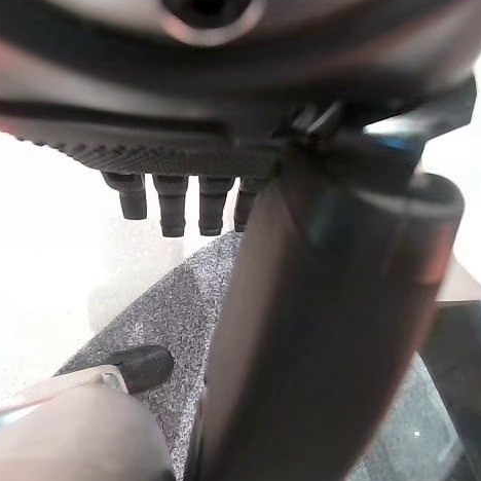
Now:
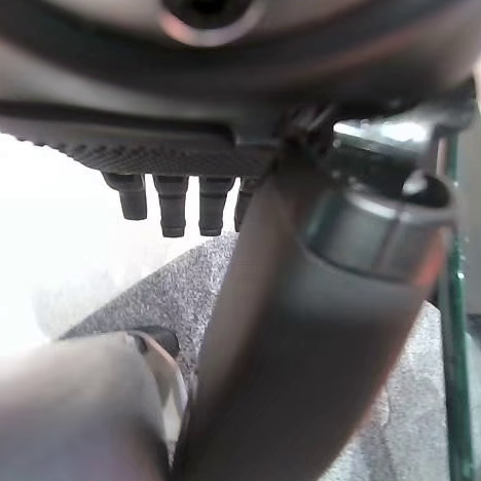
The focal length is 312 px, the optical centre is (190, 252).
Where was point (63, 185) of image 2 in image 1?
[54, 229]
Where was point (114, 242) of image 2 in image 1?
[104, 271]
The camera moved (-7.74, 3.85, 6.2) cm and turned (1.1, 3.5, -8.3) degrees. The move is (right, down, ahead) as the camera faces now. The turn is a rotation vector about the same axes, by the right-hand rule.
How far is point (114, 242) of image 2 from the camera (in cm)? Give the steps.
Match in image 1: (104, 271)
Lens distortion: small
Without the rotation = (104, 271) rotated by (-1.1, -3.5, 8.3) degrees = (81, 263)
Shift in x = 81 - 114 = -33 px
Pixels from centre = 81 - 190 = -109 px
Depth = (focal length * move right - pixels from centre * move ahead) / shift = (312 * (-7.74) - (-109) * 6.2) / (-33) = (-2414.88 - (-675.8)) / (-33) = -1739.08 / (-33) = 52.7 cm
